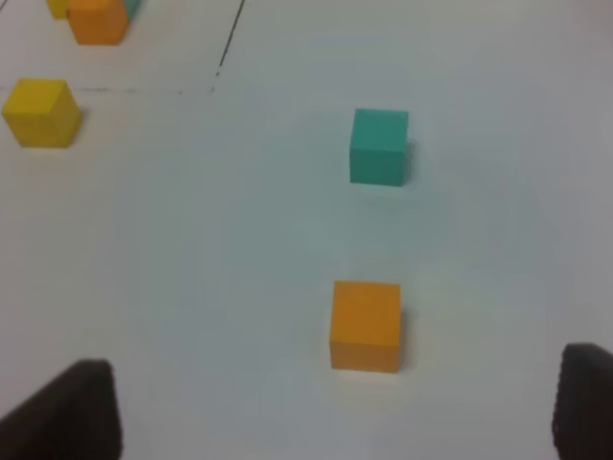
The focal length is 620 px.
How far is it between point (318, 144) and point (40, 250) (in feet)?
0.722

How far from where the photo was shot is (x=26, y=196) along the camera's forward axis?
469 mm

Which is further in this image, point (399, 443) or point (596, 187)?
point (596, 187)

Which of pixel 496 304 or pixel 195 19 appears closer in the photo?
pixel 496 304

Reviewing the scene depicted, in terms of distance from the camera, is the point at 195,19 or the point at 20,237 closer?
the point at 20,237

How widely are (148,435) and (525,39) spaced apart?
46.5 cm

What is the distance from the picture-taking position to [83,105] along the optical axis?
1.742 ft

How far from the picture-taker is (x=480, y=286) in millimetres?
410

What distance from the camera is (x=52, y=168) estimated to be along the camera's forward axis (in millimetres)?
487

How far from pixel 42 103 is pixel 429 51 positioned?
1.091ft

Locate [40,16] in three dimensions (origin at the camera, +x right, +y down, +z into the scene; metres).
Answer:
(-0.260, -0.208, 0.611)

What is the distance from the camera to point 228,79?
1.795ft

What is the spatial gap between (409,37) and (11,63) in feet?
1.196

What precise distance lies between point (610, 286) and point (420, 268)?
0.122 m

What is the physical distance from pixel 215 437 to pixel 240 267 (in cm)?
11.6

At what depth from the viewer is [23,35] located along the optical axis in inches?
23.37

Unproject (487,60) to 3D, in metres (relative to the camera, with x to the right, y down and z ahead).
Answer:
(0.162, -0.151, 0.554)

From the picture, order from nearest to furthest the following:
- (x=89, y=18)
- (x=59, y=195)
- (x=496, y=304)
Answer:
1. (x=496, y=304)
2. (x=59, y=195)
3. (x=89, y=18)

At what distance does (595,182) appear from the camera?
1.518ft

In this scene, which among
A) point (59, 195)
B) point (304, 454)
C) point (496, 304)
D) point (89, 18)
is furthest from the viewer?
point (89, 18)

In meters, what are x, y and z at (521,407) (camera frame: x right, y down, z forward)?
(0.124, 0.103, 0.360)

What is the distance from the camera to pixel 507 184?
1.524 feet

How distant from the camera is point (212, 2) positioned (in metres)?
0.620
